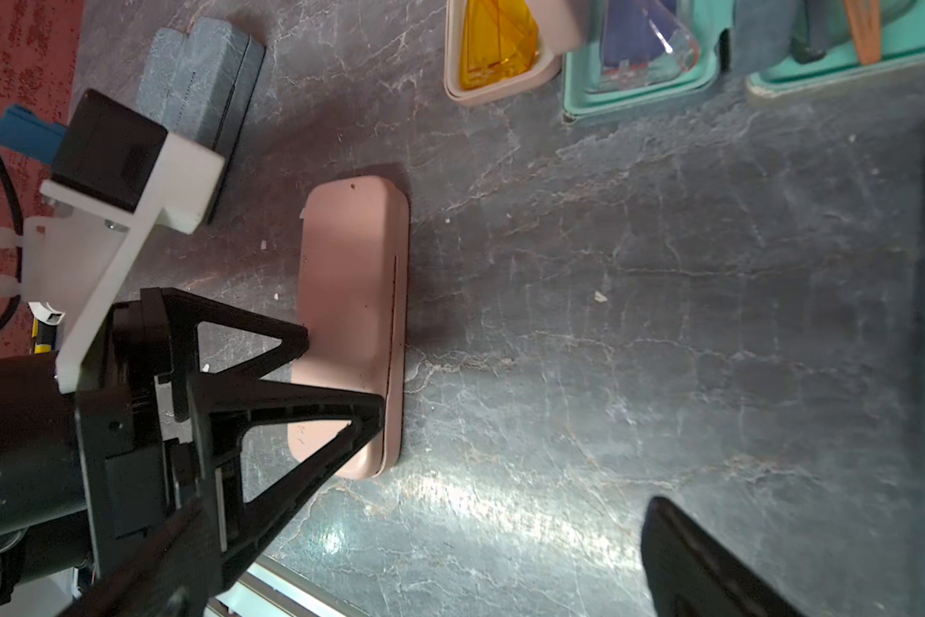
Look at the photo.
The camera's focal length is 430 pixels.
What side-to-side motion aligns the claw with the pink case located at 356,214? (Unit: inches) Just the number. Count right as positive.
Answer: -1.7
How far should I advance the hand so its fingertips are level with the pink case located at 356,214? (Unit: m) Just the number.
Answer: 0.185
